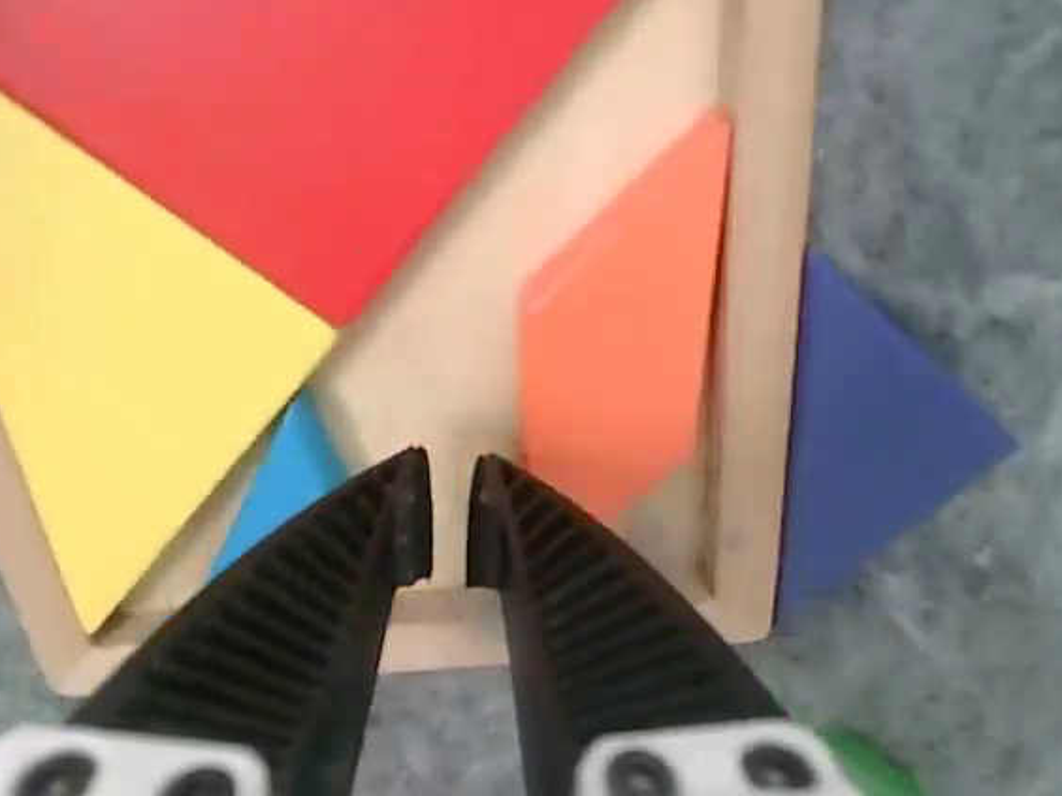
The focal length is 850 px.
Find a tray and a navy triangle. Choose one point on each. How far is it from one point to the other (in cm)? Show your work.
Tray: at (765, 175), depth ~ 11.9 cm
Navy triangle: at (878, 429), depth ~ 13.5 cm
Difference across the image ~ 4.4 cm
Depth difference = 13.5 - 11.9 = 1.6 cm
Straight-line distance = sqrt(difference across the image**2 + depth difference**2) = sqrt(4.4**2 + 1.6**2) = 4.7 cm
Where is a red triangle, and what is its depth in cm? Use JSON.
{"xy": [315, 81], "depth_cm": 11.2}
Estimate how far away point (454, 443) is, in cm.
14.0
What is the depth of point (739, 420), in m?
0.136
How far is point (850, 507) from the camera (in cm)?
14.1
